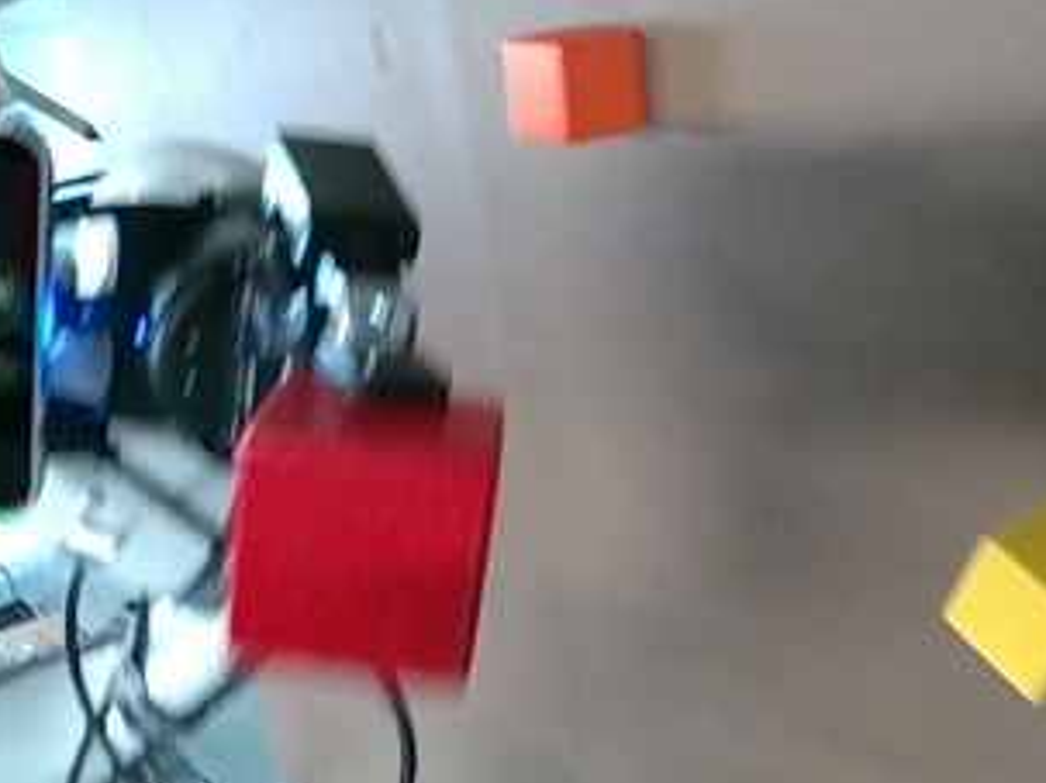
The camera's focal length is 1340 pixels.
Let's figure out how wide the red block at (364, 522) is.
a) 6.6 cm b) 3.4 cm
a) 6.6 cm
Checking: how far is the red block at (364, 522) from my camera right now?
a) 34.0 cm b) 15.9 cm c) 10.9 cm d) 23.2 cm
a) 34.0 cm
